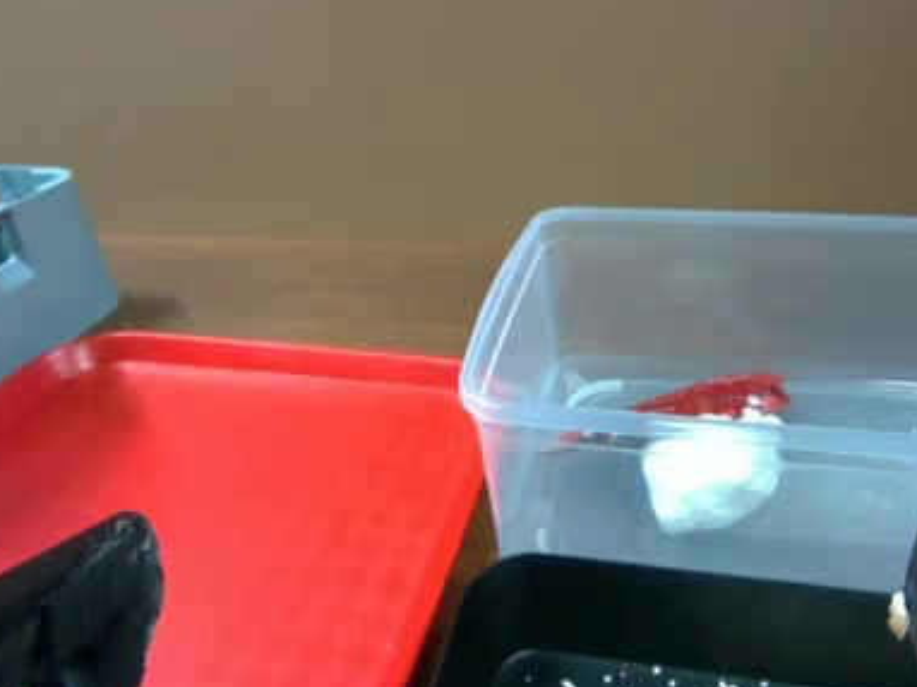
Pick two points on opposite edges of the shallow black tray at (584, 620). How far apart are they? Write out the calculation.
Physical span ≈ 14.6 cm
Edges: (454, 628), (884, 628)
Apparent span = 884 − 454 = 430 px
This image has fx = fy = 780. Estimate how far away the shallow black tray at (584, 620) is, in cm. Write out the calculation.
Depth = focal length × physical span / apparent span = 780 × 14.6 / 430 = 26.5 cm
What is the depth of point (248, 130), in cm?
63.9
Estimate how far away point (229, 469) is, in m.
0.39
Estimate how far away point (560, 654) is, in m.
0.29
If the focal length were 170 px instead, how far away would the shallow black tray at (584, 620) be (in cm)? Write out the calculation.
Depth = focal length × physical span / apparent span = 170 × 14.6 / 430 = 5.8 cm
